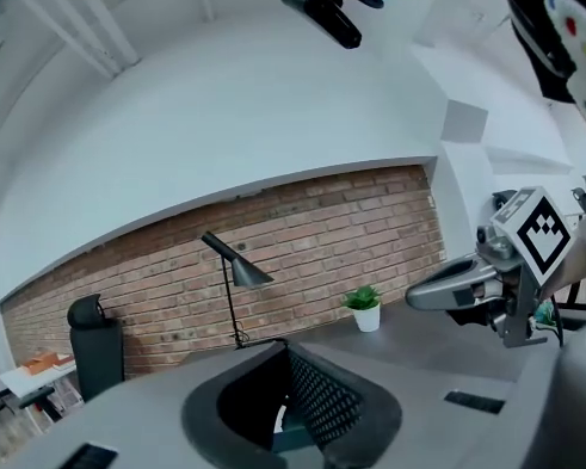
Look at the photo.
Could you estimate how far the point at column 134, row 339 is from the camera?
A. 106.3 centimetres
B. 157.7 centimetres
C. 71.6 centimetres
C
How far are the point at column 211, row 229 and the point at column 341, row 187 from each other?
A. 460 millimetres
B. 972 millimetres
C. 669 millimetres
C
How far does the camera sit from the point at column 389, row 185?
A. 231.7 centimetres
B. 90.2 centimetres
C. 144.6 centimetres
B
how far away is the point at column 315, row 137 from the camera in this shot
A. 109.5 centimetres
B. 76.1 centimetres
B
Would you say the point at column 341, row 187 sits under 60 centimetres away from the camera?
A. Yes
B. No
B
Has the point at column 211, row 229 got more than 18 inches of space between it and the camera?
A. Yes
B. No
A
